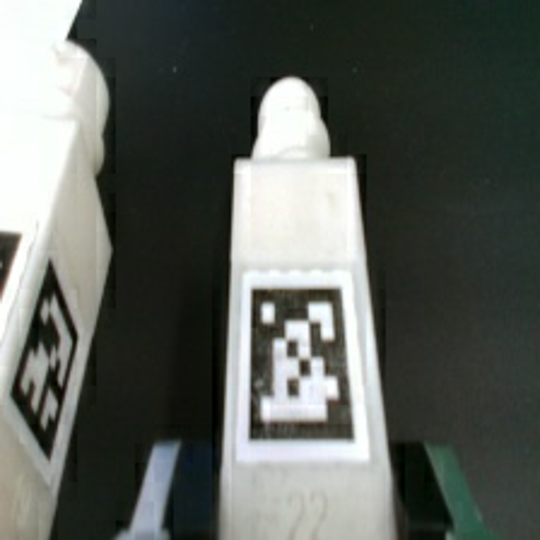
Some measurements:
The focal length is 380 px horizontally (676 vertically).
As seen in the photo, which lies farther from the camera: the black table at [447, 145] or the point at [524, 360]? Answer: the black table at [447, 145]
